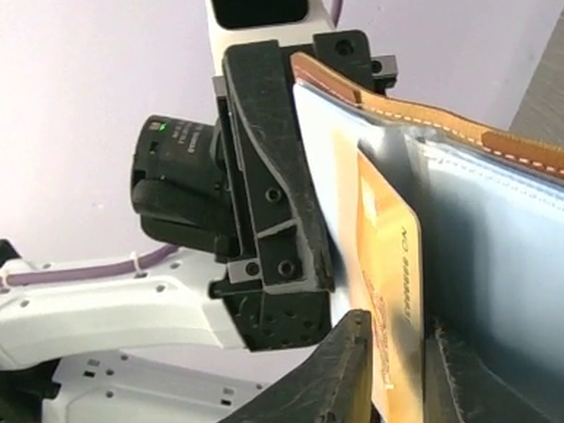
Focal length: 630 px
<question>For the log: distance between the orange card at x=386, y=266 and the point at x=8, y=152?</question>
<answer>The Euclidean distance from the orange card at x=386, y=266 to the point at x=8, y=152 measures 73.4 cm.</answer>
<question>How far off is the orange card at x=386, y=266 from whoever took this picture?</question>
<answer>In this image, the depth of the orange card at x=386, y=266 is roughly 13.0 cm.</answer>
<question>Which is at a greater distance from the camera, the point at x=328, y=126 or the point at x=282, y=250?</question>
<answer>Looking at the point at x=328, y=126 and the point at x=282, y=250, the one further back is the point at x=282, y=250.</answer>
